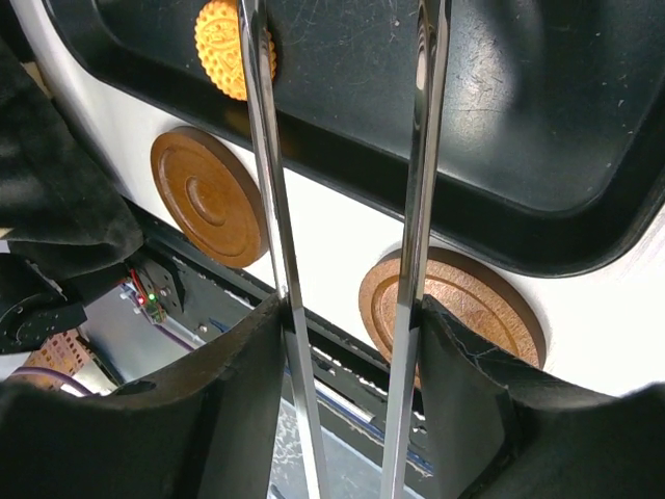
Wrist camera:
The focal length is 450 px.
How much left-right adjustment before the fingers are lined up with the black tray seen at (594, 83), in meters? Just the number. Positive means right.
0.081
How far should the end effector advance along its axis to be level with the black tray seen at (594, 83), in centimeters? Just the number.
5.6
